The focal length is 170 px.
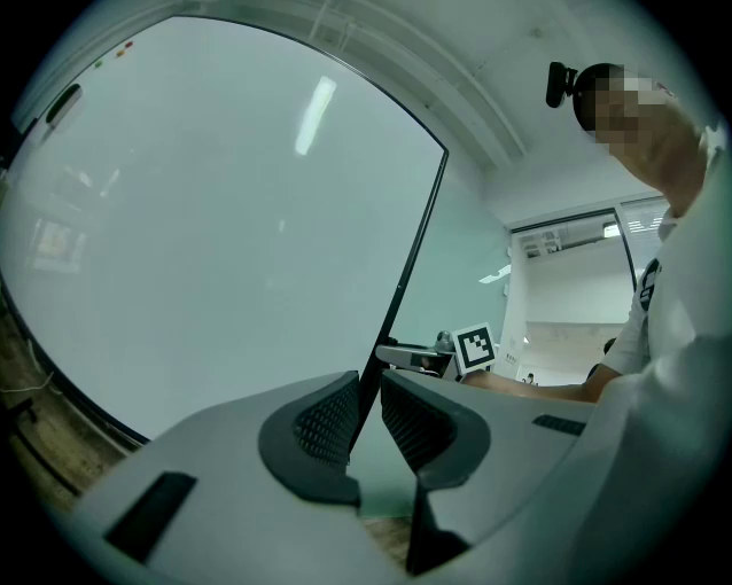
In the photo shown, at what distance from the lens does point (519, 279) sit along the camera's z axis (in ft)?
5.192

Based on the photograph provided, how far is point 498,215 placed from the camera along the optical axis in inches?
48.74

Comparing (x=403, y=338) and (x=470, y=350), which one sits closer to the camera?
(x=470, y=350)

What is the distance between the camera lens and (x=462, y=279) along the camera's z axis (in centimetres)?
84.9

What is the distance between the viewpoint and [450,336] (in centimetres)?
26.1

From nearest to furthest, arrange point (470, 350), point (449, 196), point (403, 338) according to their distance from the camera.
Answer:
point (470, 350)
point (403, 338)
point (449, 196)

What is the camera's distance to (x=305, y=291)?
219 mm

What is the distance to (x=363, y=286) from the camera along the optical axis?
0.261 meters

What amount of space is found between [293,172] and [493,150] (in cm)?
212.5

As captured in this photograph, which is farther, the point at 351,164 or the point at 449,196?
the point at 449,196

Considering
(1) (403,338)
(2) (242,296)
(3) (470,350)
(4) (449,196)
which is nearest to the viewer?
(2) (242,296)

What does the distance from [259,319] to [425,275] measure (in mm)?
738

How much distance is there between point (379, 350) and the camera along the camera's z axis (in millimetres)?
267

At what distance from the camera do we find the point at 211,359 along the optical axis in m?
0.158

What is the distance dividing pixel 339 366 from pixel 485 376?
0.227m

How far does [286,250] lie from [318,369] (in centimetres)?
16.7

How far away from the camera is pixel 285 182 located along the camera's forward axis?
0.661 feet

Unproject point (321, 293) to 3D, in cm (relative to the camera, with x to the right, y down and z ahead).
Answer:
(-6.0, 0.1, 23.0)

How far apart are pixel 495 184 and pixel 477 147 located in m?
0.441

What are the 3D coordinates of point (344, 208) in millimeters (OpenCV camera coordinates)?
(-32, -129, 246)

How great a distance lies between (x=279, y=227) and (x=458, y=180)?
163.5 cm

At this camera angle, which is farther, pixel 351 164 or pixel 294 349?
pixel 351 164

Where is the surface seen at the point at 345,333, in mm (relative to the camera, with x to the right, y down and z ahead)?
(-29, 60, 248)
